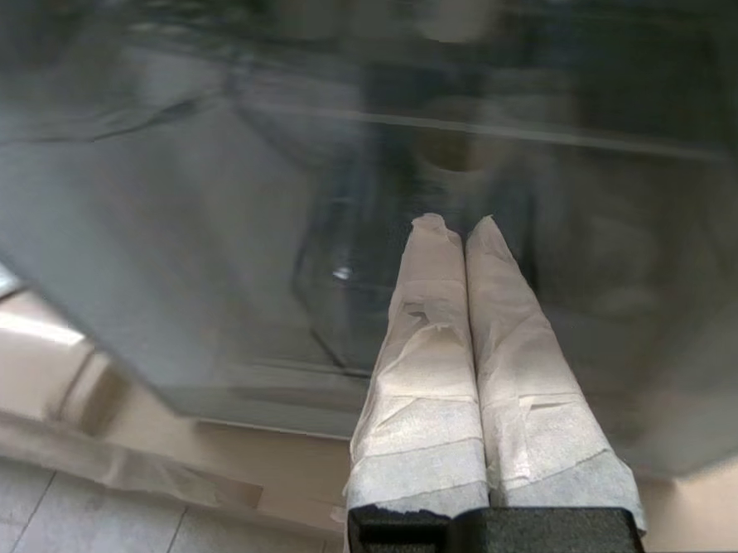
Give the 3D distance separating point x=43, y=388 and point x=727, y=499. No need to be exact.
Approx. 540 millimetres
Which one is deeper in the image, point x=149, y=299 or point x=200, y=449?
Point x=200, y=449
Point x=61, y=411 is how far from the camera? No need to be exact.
Approx. 422 millimetres
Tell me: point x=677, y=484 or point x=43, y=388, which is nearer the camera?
Point x=677, y=484
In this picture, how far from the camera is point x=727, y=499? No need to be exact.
Approx. 372 millimetres
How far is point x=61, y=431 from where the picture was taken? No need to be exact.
Approx. 427 millimetres
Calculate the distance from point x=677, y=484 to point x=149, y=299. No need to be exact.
Approx. 383 millimetres
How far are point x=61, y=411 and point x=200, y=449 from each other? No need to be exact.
Approx. 106 millimetres
